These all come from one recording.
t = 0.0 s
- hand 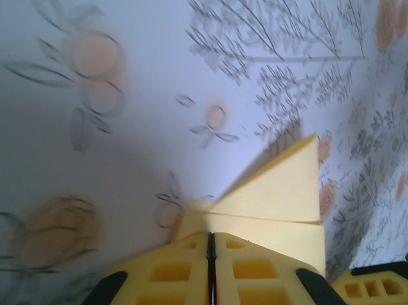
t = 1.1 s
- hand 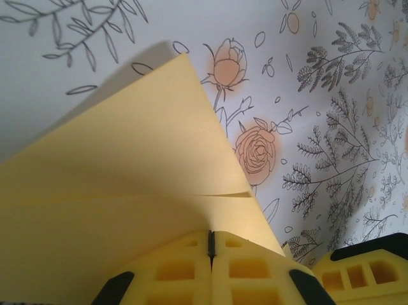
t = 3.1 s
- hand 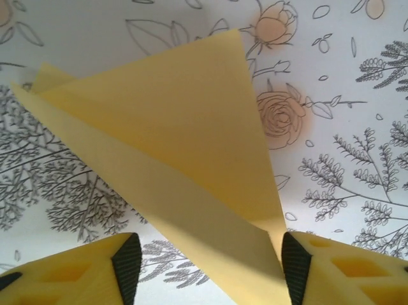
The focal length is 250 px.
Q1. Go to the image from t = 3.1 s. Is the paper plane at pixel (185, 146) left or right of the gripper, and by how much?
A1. 0.011 m to the left

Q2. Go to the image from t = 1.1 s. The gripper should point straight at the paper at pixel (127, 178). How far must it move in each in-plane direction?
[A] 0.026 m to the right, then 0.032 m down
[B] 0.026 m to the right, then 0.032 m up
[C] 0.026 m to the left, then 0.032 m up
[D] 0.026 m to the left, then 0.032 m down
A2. C

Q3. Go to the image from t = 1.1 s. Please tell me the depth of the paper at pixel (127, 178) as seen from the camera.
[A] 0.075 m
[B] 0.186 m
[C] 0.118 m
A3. A

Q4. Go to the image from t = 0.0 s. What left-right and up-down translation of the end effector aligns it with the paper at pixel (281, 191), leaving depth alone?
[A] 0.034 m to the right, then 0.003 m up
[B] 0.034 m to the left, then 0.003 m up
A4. A

